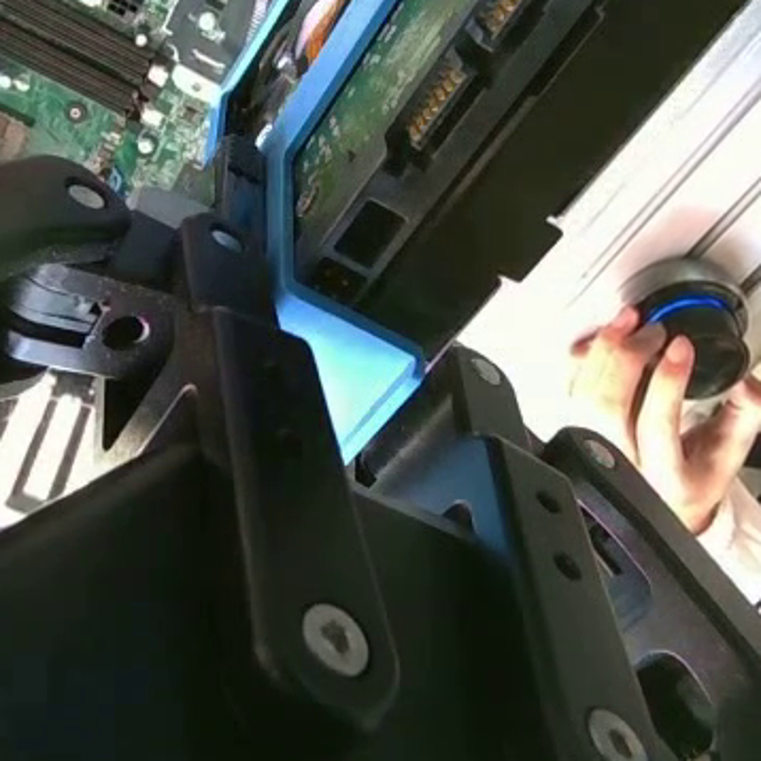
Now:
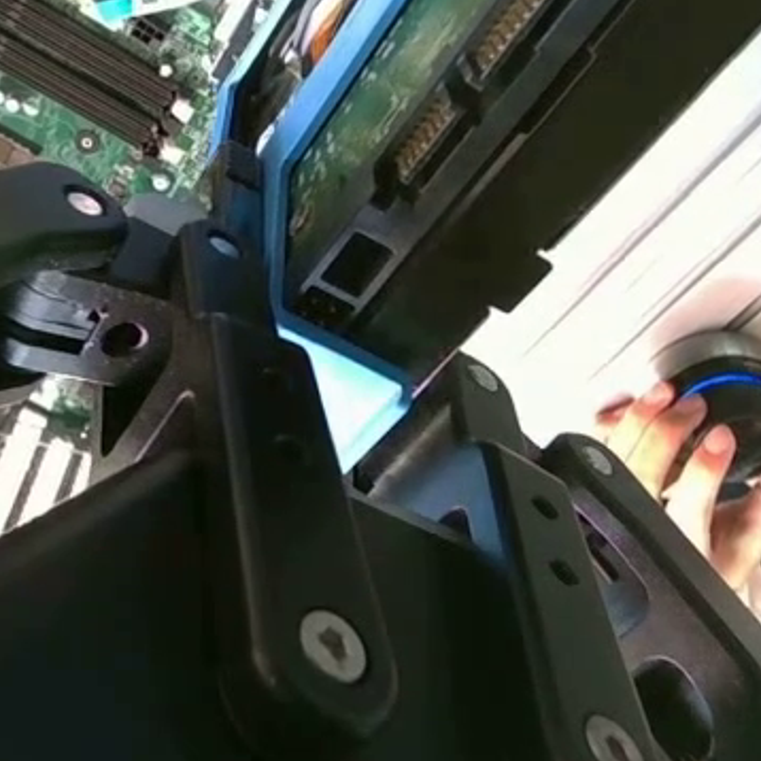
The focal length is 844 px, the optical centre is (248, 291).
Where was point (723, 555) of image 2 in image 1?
[700, 469]
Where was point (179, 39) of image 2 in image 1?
[152, 10]
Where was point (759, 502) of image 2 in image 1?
[730, 417]
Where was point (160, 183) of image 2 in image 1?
[145, 147]
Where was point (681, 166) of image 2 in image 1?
hidden
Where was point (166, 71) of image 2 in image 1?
[142, 40]
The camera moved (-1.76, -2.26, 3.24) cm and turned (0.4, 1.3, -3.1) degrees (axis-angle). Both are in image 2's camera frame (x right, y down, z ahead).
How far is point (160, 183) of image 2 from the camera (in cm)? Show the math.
Same point in image 1: (145, 147)
Lens distortion: small
Corrected for the turn = (145, 147) rotated by (-0.4, -1.3, 3.1) degrees = (133, 147)
Parallax in y = 147 - 183 = -36 px
Pixels from centre = 147 - 291 = -144 px
Depth = (focal length · move down - pixels from centre · move ahead) / parallax = (844 · (-2.26) - (-144) · 3.24) / (-36) = (-1907.44 - (-466.56)) / (-36) = -1440.88 / (-36) = 40.0 cm
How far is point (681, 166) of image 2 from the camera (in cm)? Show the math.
Same point in image 1: hidden, so can't triangulate
Estimated depth ≈ 39.9 cm
